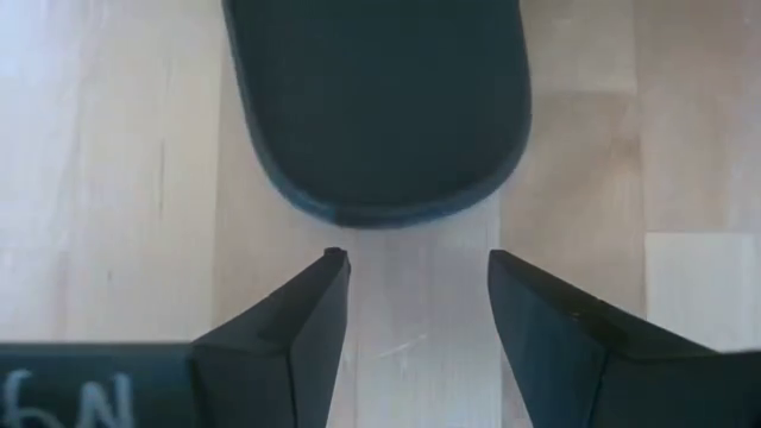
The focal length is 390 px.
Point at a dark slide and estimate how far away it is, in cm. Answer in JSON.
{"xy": [384, 85], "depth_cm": 12.8}
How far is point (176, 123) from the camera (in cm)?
13.2
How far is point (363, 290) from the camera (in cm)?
12.9
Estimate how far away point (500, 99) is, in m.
0.13
